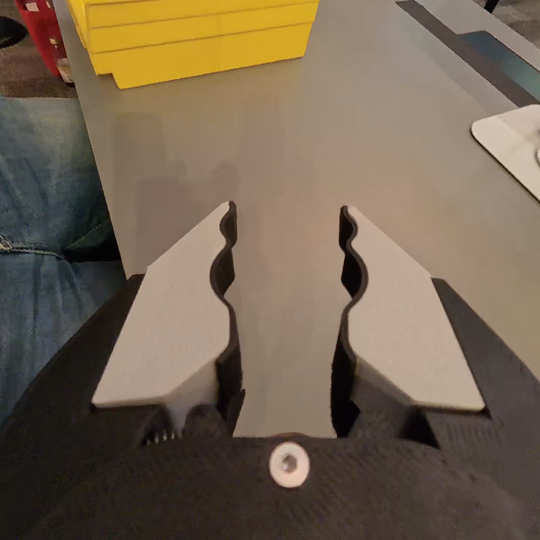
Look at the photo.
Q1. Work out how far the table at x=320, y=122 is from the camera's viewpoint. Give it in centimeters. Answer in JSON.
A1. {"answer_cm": 40}

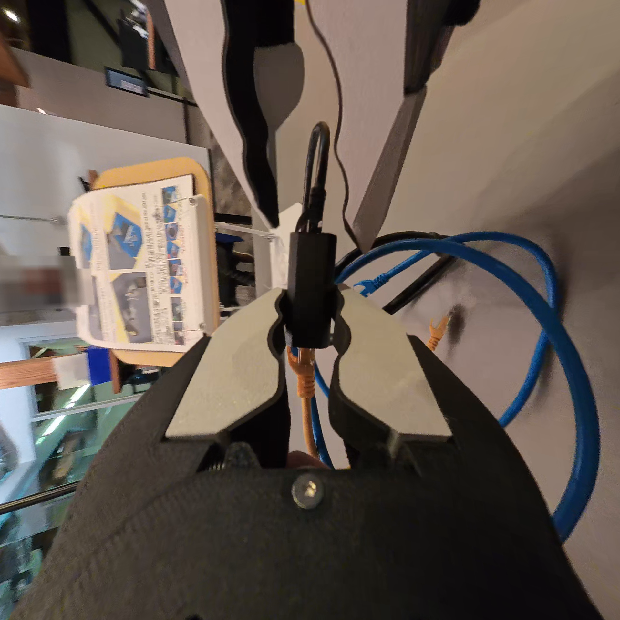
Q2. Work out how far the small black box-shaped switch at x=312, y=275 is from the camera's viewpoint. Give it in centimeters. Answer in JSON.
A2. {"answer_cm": 11}

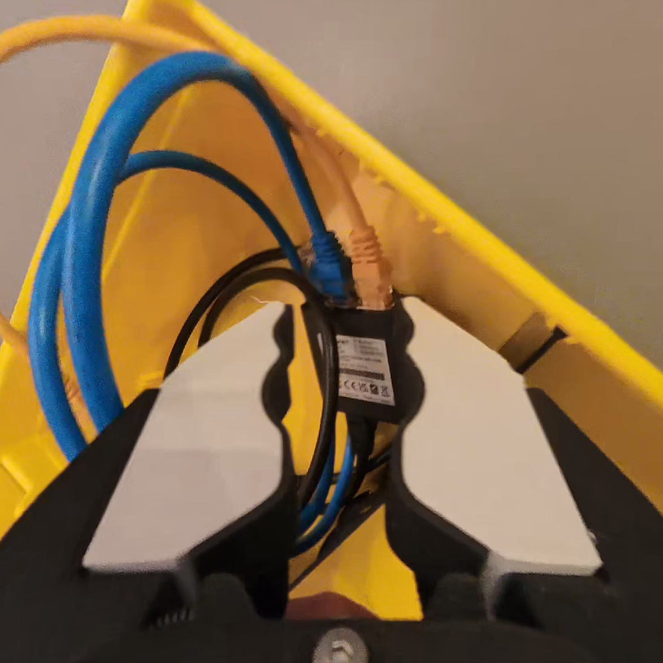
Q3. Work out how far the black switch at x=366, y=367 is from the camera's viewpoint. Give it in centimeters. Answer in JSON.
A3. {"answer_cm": 18}

